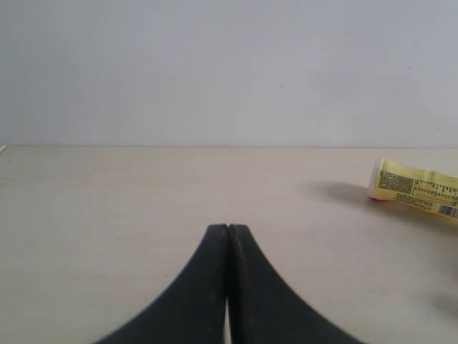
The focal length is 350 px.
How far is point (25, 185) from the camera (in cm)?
57.3
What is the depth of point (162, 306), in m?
0.070
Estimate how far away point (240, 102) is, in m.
0.678
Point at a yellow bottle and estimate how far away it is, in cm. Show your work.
Pixel: (414, 189)
Edge pixels: (412, 207), (423, 169)
Size in the image = √((423 - 412)² + (207 - 169)²) = 40 px
Real size ≈ 5.7 cm
Depth = focal length · real size / size in the image = 350 · 5.7 / 40 = 49.9 cm
